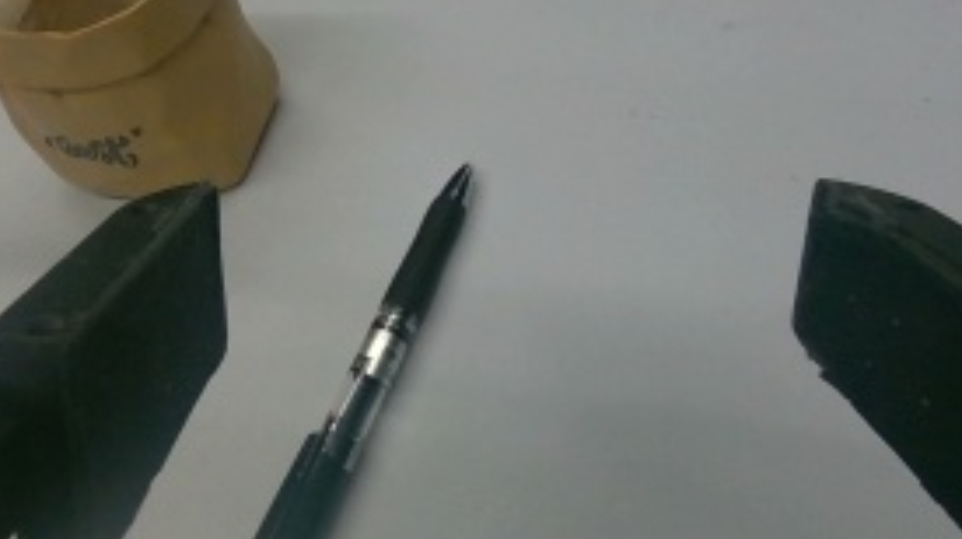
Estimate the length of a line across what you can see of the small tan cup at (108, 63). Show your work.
Actual span: about 7.5 cm
Edge pixels: (7, 114), (236, 0)
Apparent span = sqrt((236 - 7)^2 + (114 - 0)^2) = 256 px
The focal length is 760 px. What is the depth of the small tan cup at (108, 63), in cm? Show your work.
Distance = focal length * actual span / apparent span = 760 * 7.5 / 256 = 22.3 cm
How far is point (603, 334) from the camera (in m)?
0.196
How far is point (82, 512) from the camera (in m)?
0.064
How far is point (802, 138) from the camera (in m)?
0.223
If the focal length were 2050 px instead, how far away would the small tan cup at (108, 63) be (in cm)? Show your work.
Distance = focal length * actual span / apparent span = 2050 * 7.5 / 256 = 60.1 cm
